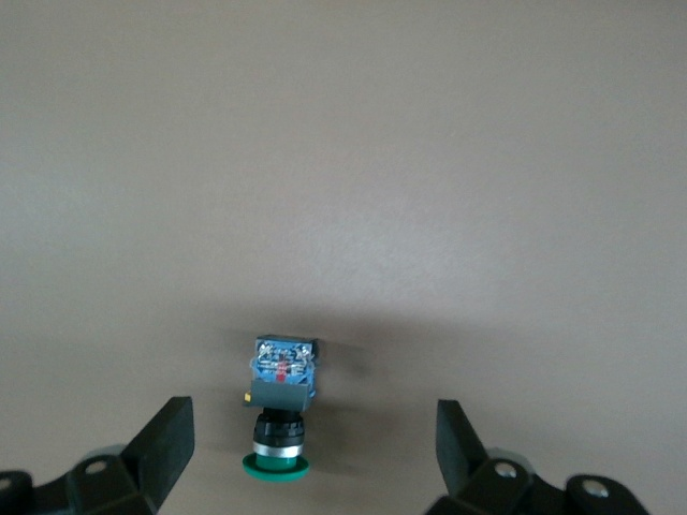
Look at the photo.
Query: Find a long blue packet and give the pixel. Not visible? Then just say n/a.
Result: n/a
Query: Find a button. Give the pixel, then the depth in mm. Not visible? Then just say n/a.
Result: (x=280, y=408), 230 millimetres
